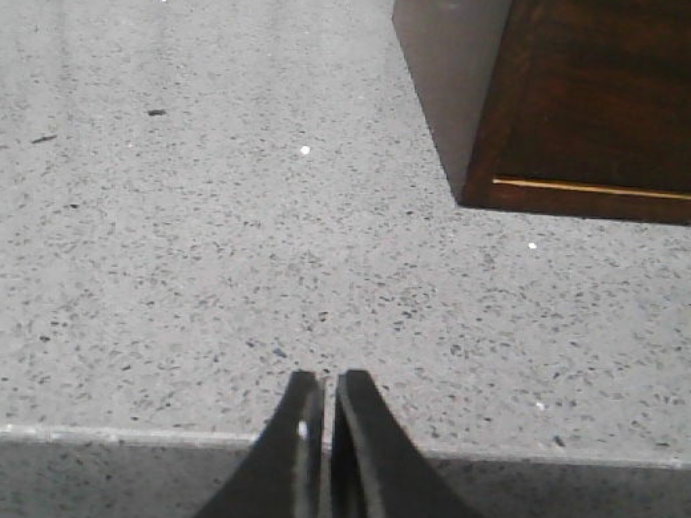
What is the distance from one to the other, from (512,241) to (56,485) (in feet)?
0.568

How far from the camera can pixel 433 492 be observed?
7.8 cm

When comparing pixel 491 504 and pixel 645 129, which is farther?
pixel 645 129

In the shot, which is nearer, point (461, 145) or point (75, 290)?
point (75, 290)

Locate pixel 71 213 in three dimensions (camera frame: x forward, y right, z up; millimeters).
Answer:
(234, -99, 17)

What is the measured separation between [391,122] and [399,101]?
1.16 inches

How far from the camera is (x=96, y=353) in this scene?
0.183m

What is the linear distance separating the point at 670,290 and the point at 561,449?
95 mm

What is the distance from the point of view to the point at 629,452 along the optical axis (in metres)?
0.178

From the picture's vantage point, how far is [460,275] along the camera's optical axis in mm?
231

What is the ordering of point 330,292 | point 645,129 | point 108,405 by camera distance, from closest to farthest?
1. point 108,405
2. point 330,292
3. point 645,129

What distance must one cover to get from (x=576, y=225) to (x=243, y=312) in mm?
143

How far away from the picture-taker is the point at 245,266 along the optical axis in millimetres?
222

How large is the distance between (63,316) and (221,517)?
0.463 feet

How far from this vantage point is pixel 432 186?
280 millimetres

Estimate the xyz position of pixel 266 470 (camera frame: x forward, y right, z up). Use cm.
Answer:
(8.1, -1.0, -2.6)

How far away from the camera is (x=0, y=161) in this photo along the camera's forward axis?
0.843ft

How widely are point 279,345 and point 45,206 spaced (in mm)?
108

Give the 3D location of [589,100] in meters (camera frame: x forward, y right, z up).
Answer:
(0.242, 0.090, 0.059)

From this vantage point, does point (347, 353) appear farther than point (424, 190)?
No

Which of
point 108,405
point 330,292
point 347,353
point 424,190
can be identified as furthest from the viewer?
point 424,190

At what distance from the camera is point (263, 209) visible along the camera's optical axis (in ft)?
0.824

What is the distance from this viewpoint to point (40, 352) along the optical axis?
18.1 centimetres
